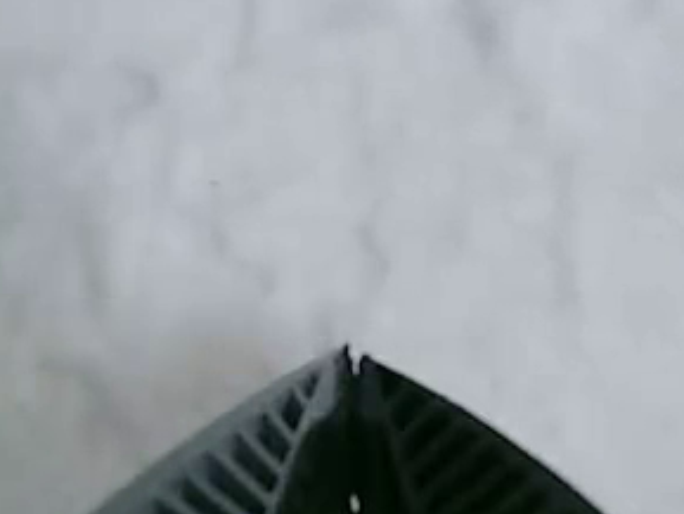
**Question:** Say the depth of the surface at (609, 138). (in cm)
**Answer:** 14.0 cm

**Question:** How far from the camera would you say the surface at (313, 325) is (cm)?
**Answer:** 14.3 cm

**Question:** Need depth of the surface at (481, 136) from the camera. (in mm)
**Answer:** 143 mm

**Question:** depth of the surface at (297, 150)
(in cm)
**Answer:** 14.8 cm

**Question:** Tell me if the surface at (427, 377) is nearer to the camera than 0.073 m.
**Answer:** No

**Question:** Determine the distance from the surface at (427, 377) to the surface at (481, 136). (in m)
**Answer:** 0.033 m

